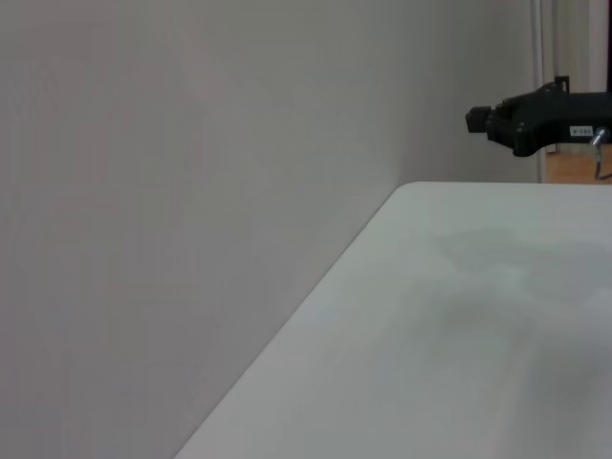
**Question:** What's the camera depth reading for the point at (559, 120)?
**Answer:** 487 mm

**Question:** Need depth of the point at (497, 382) from the camera.
**Answer:** 503 mm

**Question:** What's the distance from my viewpoint to the point at (149, 252)?
**Answer:** 473 mm

**Question:** Does the point at (393, 190) fall at a range of less than 600 mm from the camera? Write 1 for yes and 0 for no.
**Answer:** 0

**Question:** What's nearer the camera in this picture, the point at (349, 207) or the point at (97, 142)?
**Answer:** the point at (97, 142)

